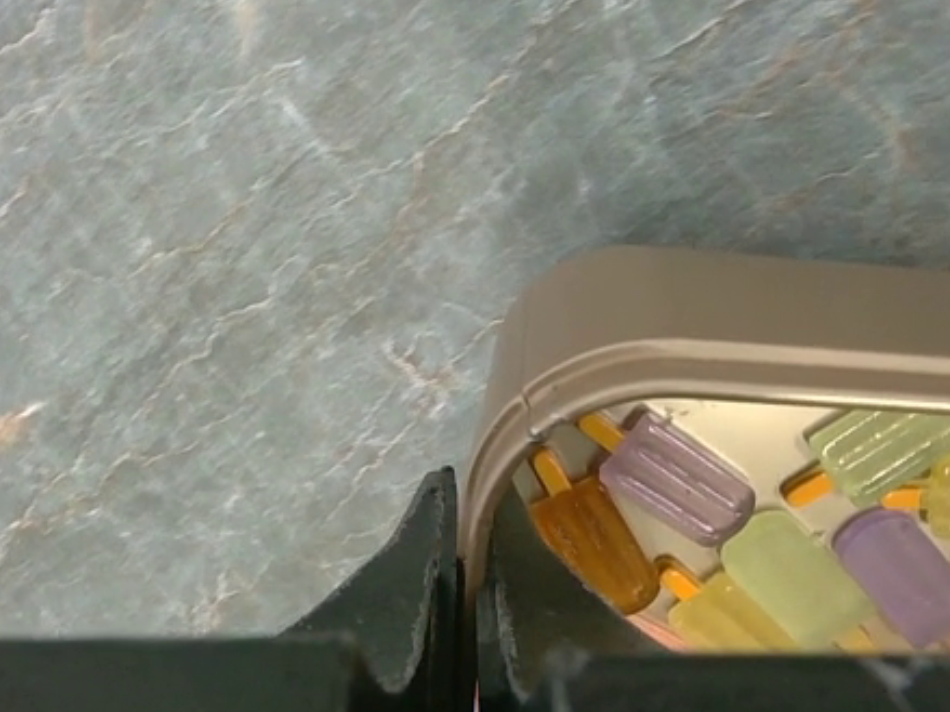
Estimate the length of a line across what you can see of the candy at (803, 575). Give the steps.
Actual size ≈ 1.7 cm
Edge pixels: (765, 614), (828, 551)
Size in pixels = √((828 − 765)² + (614 − 551)²) = 89 px
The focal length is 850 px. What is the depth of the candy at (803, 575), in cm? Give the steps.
Distance from the camera = focal length × actual size / size in pixels = 850 × 1.7 / 89 = 16.2 cm
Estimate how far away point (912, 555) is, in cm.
16.2
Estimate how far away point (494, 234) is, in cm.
20.0
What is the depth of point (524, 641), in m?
0.079
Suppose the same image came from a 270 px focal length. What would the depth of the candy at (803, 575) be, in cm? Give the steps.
Distance from the camera = focal length × actual size / size in pixels = 270 × 1.7 / 89 = 5.2 cm
